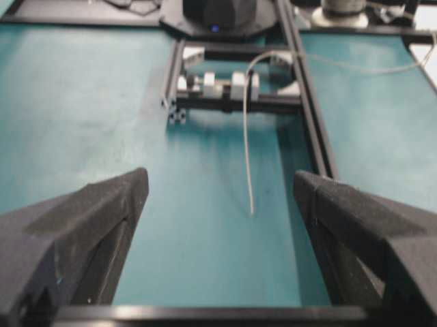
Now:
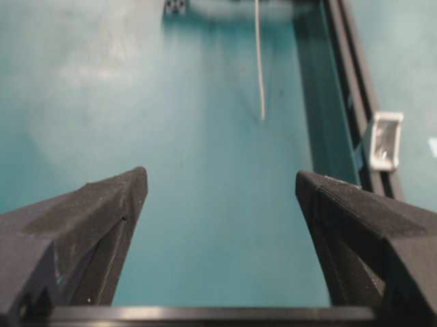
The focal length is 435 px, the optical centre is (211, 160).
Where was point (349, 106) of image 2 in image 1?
hidden
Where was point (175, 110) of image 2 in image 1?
[177, 206]
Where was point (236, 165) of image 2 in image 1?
[229, 254]
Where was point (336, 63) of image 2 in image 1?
[313, 166]
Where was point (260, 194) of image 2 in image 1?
[250, 279]
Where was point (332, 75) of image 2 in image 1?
hidden
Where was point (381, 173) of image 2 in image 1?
hidden
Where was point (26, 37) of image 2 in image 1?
[51, 145]
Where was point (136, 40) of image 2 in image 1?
[144, 147]
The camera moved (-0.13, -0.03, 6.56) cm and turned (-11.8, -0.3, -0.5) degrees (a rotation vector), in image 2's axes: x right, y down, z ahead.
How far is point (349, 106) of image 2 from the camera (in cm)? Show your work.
Same point in image 1: hidden, so can't triangulate
Depth by eye ≈ 33.8 cm
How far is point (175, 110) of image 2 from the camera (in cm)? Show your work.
Same point in image 1: (177, 206)
Lens distortion: small
Without the rotation = (177, 206) rotated by (11.8, 0.3, 0.5) degrees = (179, 116)
Parallax in y = 116 - 110 = 6 px, too small to triangulate
Depth by eye ≈ 36.9 cm
